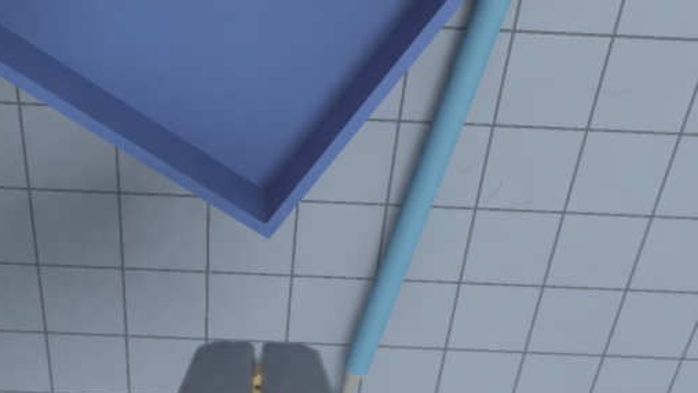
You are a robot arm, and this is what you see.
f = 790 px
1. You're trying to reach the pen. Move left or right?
right
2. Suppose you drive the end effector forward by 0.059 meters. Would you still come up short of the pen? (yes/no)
yes
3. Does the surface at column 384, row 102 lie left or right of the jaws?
right
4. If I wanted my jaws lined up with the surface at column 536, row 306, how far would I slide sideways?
right 0.079 meters
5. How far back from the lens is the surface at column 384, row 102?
about 0.198 meters
